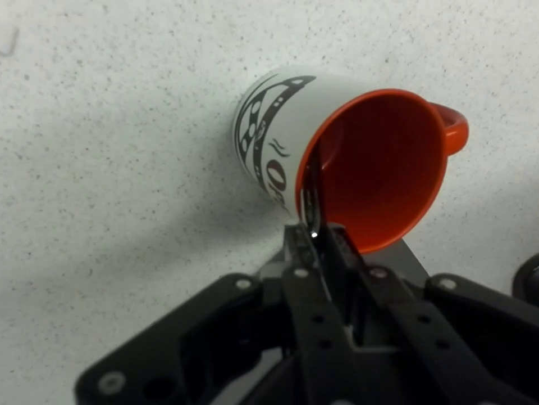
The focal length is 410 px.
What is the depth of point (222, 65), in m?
0.25
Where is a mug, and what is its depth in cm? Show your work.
Location: (387, 135)
Opposite edges: (245, 94), (435, 196)
Size in pixels = √((435 − 245)² + (196 − 94)²) = 216 px
Physical size ≈ 12.3 cm
Depth = focal length × physical size / size in pixels = 410 × 12.3 / 216 = 23.3 cm
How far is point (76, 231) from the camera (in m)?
0.26
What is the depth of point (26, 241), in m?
0.25
